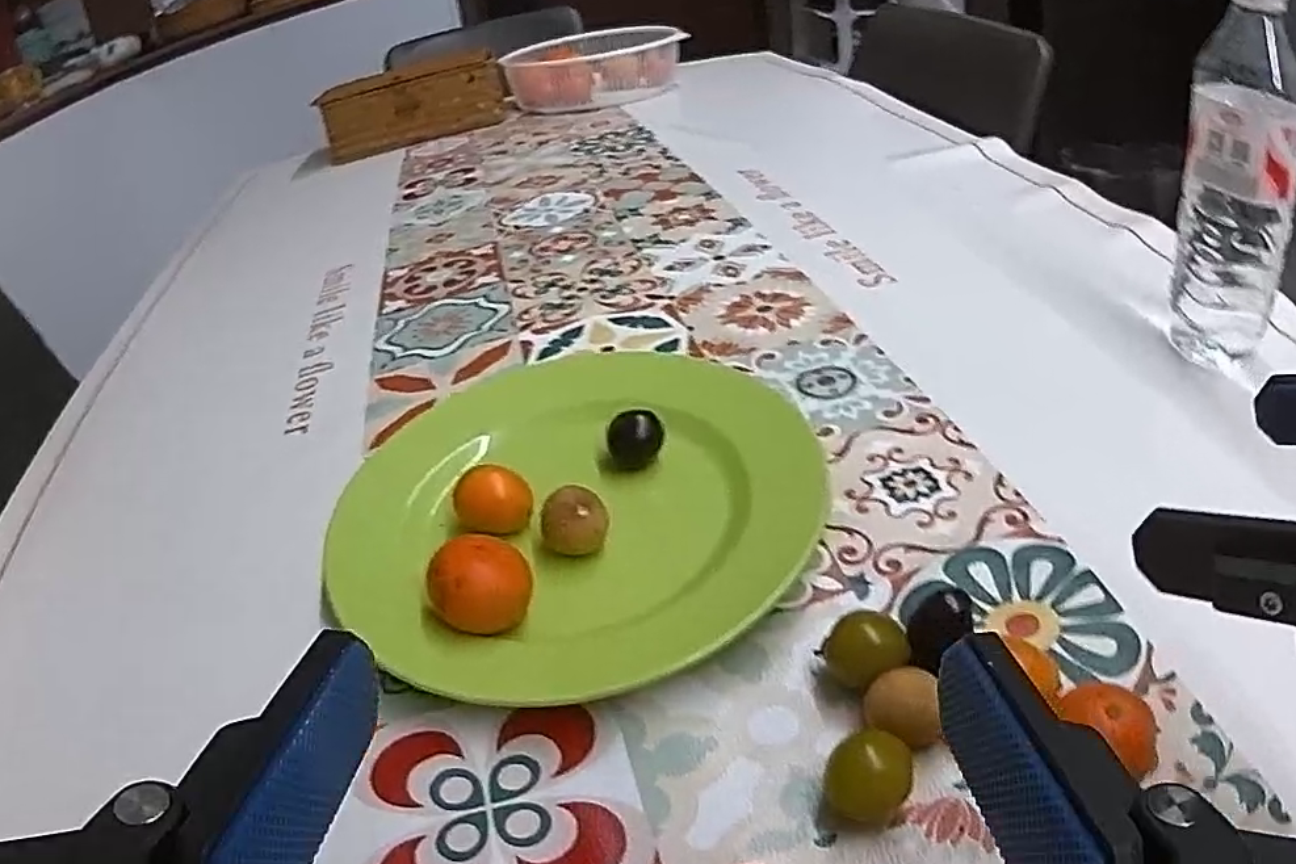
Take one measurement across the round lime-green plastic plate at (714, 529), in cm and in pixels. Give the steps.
Actual size ≈ 21.1 cm
Edges: (324, 582), (828, 475)
Size in the image = √((828 - 324)² + (582 - 475)²) = 515 px
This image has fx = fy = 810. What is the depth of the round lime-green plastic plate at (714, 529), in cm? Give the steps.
Depth = focal length · actual size / size in the image = 810 · 21.1 / 515 = 33.2 cm
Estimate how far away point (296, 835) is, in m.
0.082
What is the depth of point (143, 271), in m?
1.548
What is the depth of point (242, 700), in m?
0.285
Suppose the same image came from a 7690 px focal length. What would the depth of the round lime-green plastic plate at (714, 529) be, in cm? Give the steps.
Depth = focal length · actual size / size in the image = 7690 · 21.1 / 515 = 315.1 cm
